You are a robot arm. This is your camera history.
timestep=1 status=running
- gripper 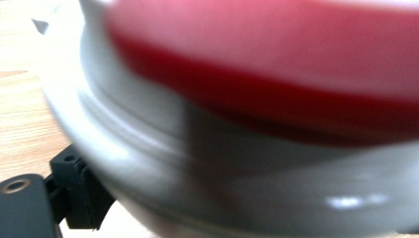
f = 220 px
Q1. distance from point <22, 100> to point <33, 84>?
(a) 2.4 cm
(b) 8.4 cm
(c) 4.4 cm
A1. (a) 2.4 cm

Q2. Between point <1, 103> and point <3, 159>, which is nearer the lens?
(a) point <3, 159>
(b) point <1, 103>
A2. (a) point <3, 159>

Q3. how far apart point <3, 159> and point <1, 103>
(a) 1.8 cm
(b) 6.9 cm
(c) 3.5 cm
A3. (b) 6.9 cm

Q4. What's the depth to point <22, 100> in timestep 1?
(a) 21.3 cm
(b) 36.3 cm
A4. (a) 21.3 cm

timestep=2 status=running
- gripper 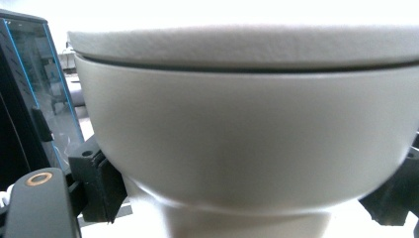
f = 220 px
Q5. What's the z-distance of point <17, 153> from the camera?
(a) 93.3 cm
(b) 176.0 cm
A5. (a) 93.3 cm

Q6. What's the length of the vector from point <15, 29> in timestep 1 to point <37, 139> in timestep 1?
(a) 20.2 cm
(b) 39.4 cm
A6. (a) 20.2 cm

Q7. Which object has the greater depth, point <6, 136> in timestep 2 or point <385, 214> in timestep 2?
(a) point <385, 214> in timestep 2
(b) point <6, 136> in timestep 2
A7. (b) point <6, 136> in timestep 2

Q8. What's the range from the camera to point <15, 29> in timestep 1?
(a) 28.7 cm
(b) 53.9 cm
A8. (a) 28.7 cm

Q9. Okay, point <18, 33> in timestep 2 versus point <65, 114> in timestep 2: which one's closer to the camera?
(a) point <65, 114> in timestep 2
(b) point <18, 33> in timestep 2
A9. (b) point <18, 33> in timestep 2

